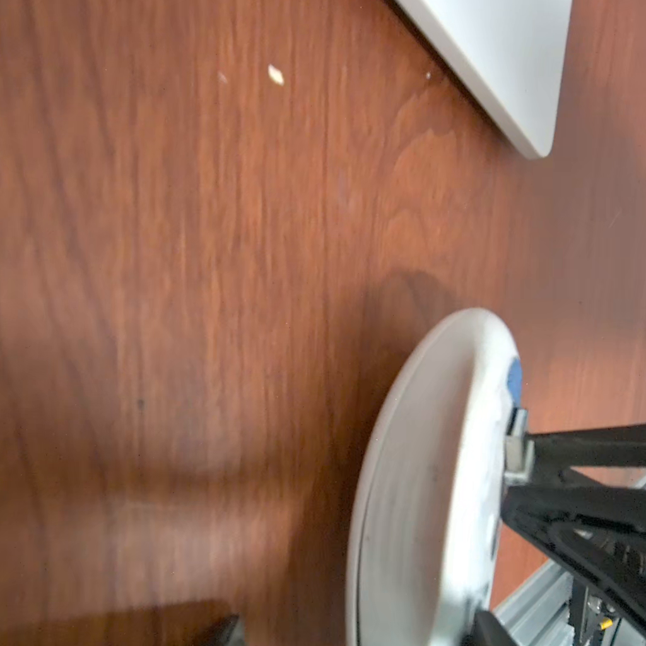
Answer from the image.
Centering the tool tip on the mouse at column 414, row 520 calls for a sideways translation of 1 cm right.
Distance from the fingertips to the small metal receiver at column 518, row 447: 6 cm.
